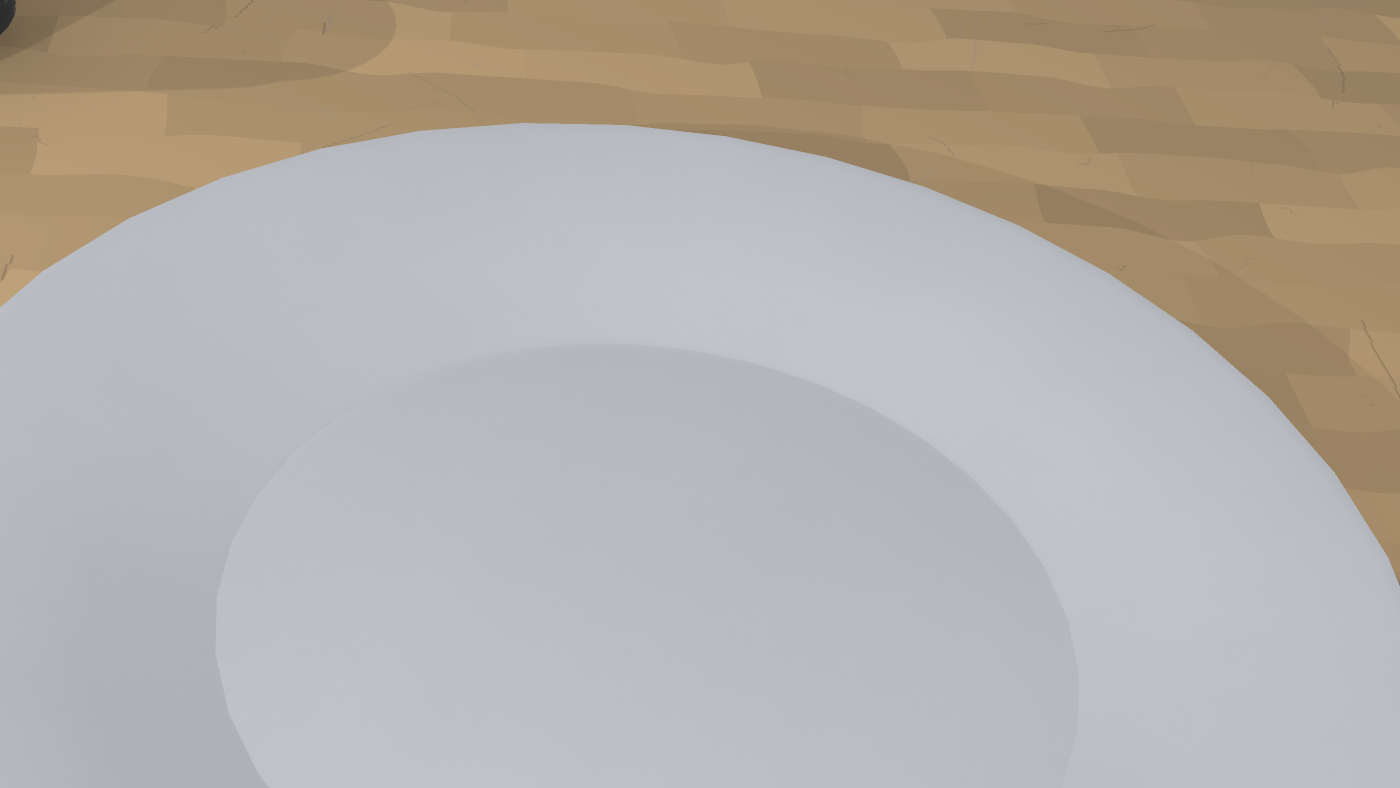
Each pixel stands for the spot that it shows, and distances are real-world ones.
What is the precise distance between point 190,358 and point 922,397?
0.141m

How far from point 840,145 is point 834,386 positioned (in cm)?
10.0

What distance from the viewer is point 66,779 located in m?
0.274

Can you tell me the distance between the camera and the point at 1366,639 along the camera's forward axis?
322mm

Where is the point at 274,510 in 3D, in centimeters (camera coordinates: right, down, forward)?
(-7.4, 2.0, 33.5)

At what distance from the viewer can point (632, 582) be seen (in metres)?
0.332

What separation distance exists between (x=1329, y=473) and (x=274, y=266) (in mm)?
203

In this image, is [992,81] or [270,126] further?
[992,81]

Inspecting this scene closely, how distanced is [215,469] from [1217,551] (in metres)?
0.179

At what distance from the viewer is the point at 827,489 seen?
1.175ft

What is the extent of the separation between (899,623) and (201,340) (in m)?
0.138

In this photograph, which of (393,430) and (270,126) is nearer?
(393,430)

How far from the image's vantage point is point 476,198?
1.298ft

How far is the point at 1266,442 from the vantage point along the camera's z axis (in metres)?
0.360

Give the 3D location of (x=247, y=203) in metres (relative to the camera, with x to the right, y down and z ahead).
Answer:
(-0.089, -0.038, 0.377)

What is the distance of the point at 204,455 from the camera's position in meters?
0.338

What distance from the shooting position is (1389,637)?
321mm

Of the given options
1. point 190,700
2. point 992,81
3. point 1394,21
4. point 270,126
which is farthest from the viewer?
point 1394,21

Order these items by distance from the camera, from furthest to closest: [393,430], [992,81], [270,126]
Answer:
[992,81] > [270,126] > [393,430]

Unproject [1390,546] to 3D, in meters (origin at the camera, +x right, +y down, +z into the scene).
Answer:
(0.135, 0.030, 0.373)

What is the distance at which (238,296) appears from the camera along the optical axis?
36.4cm

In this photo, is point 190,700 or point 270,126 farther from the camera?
point 270,126

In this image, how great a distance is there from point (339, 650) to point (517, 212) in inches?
4.65
